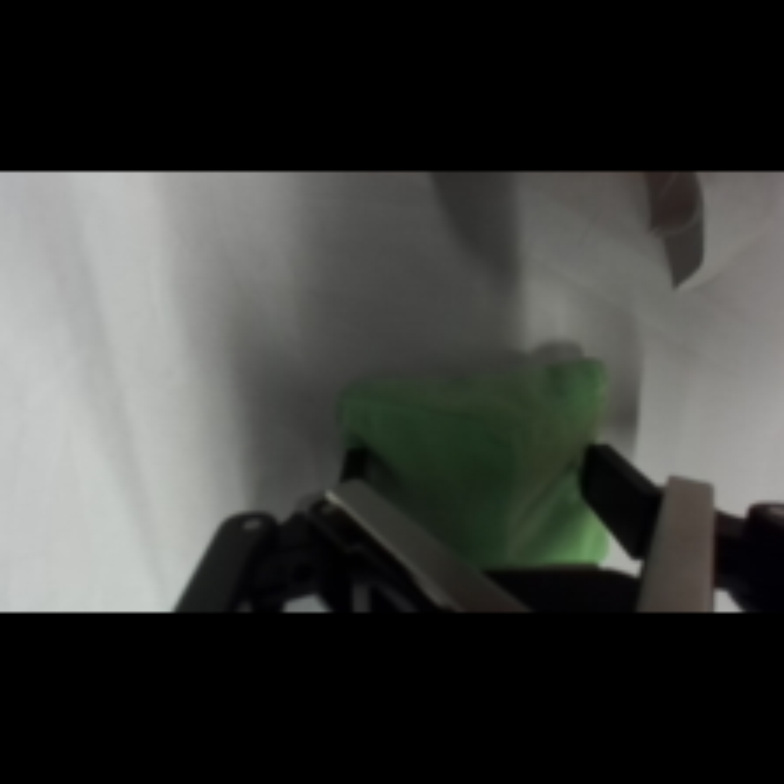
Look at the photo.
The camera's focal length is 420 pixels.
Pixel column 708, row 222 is 2.4 centimetres above the table.
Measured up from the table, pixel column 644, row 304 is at 0.0 centimetres.
